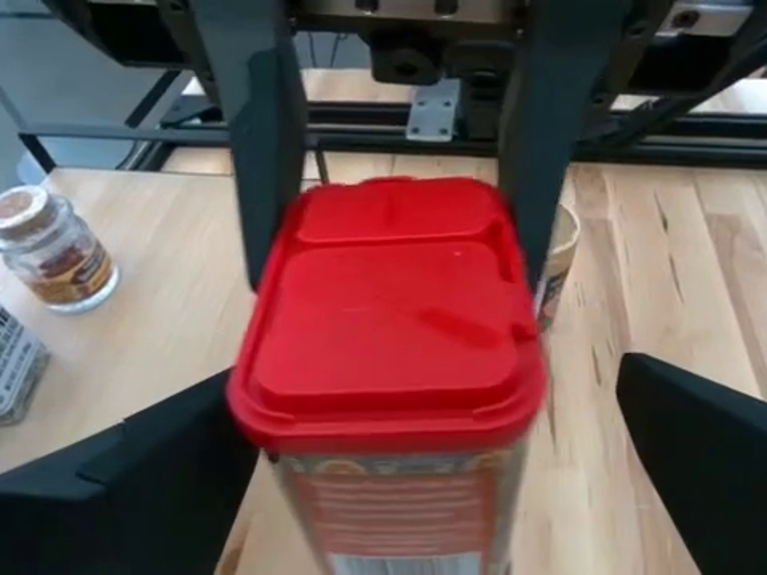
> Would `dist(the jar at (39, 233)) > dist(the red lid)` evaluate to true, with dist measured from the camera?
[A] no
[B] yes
B
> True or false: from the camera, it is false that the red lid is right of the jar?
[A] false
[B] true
A
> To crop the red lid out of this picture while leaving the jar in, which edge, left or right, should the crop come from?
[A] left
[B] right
B
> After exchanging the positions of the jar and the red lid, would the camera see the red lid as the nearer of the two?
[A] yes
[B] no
B
